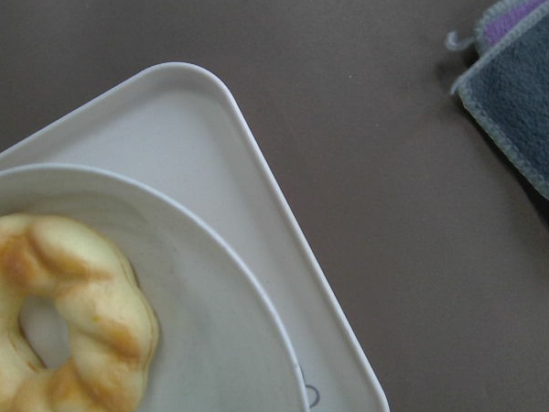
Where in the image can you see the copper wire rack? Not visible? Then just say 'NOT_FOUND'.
NOT_FOUND
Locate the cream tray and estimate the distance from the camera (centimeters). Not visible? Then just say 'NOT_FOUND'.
(188, 127), 22.3 centimeters
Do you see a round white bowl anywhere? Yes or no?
yes
